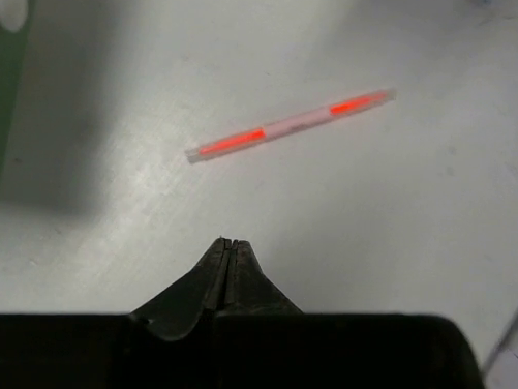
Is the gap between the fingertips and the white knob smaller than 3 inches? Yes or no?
no
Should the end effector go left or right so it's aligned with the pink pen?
right
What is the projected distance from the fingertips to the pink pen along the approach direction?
5.5 inches
